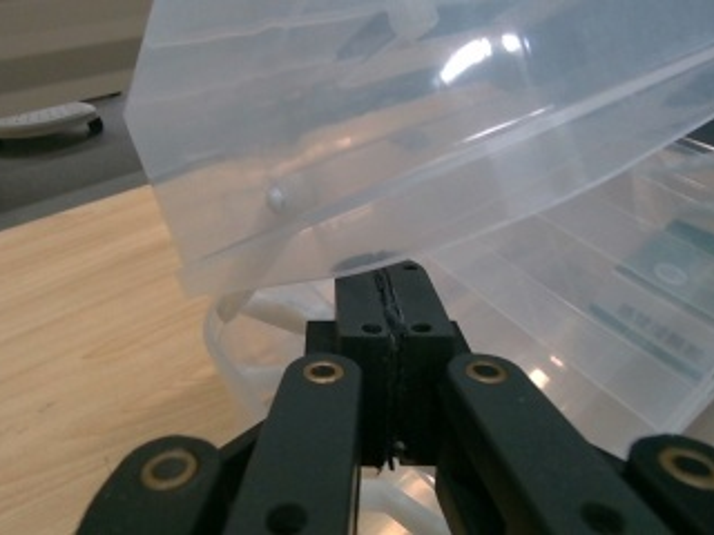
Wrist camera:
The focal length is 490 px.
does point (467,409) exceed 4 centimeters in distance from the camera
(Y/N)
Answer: Y.
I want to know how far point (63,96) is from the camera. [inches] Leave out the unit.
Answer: 47.2
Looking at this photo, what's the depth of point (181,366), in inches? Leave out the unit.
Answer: 12.4
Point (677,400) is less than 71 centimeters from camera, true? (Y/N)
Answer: Y.
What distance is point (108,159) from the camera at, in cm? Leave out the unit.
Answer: 161.4
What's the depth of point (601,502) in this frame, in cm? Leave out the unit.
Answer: 5.0
